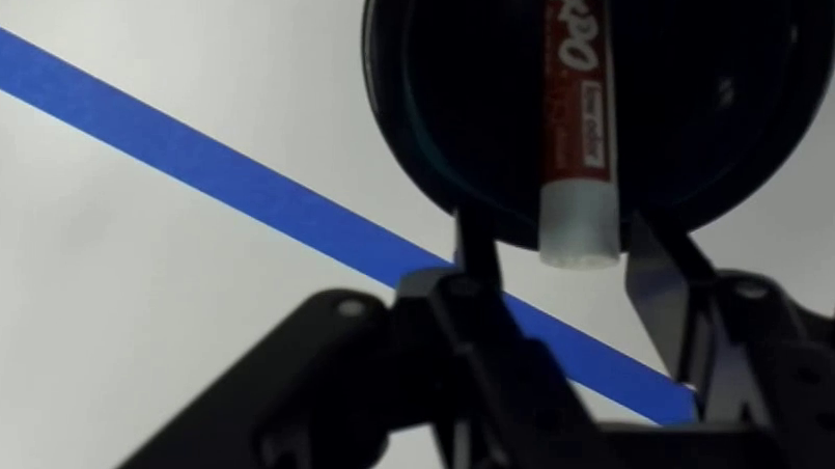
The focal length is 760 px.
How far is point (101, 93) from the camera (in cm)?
27.5
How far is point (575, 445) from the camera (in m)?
0.083
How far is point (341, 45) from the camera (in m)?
0.261
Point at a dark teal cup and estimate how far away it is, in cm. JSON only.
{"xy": [815, 11], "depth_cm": 16.3}
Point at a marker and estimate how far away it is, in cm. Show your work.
Location: (578, 52)
Edges: (545, 62), (612, 62)
Size in pixels = 612 - 545 = 67 px
Physical size ≈ 1.5 cm
Depth = focal length · physical size / size in pixels = 760 · 1.5 / 67 = 17.0 cm
